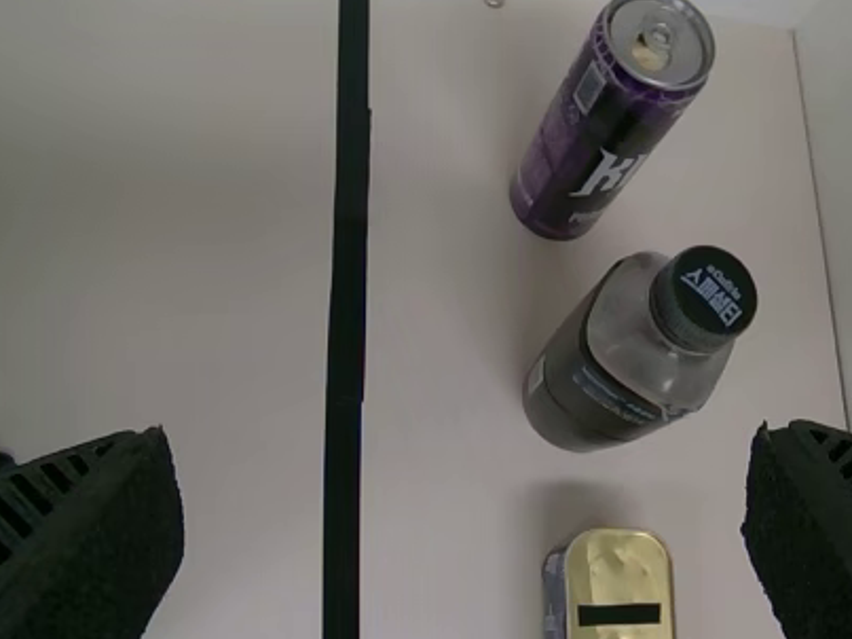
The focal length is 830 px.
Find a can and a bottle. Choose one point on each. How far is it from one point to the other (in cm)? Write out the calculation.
Can: at (641, 66), depth ≈ 36.4 cm
Bottle: at (637, 358), depth ≈ 34.8 cm
Gap in the image plane ≈ 12.9 cm
Depth gap = 36.4 − 34.8 = 1.6 cm
Distance = √(gap in the image plane² + depth gap²) = √(12.9² + 1.6²) = 13.0 cm
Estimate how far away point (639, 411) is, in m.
0.37
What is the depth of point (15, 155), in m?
0.42
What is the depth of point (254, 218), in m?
0.45
